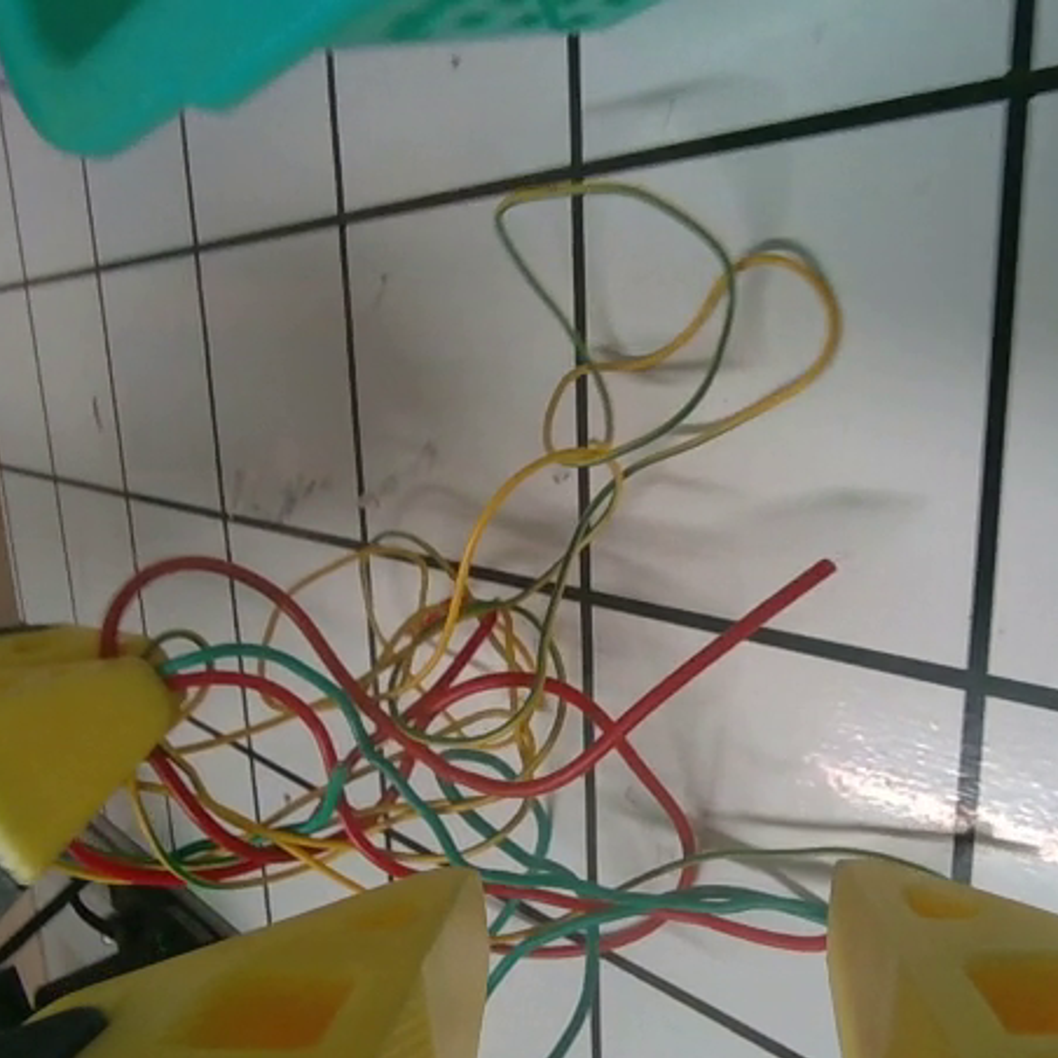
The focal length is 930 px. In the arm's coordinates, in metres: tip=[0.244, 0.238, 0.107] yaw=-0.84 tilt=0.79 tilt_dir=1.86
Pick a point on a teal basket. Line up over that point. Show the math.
Teal basket: pixel (104, 71)
Going straight down, the gripper lands at: (1019, 694)
Offset right in the picture ≈ -0.085 m
Offset up in the picture ≈ 0.099 m
Picture right, in the arm's axes = (cos(yaw), sin(yaw)) = (cos(-0.84), sin(-0.84)) = (0.667, -0.745)
Picture up, in the arm's axes = (-sin(yaw), cos(yaw)) = (0.745, 0.667)
Move = offset right × picture right + offset up × picture up = -0.085 × (0.667, -0.745) + 0.099 × (0.745, 0.667) = (0.017, 0.129) m
Goal = tip + move = (0.244, 0.238) + (0.017, 0.129) = (0.261, 0.367) m
Distance to move = √(0.017² + 0.129²) = 0.130 m
Lined up already (within 0.02 m)? 0.130 ≥ 0.02, so no
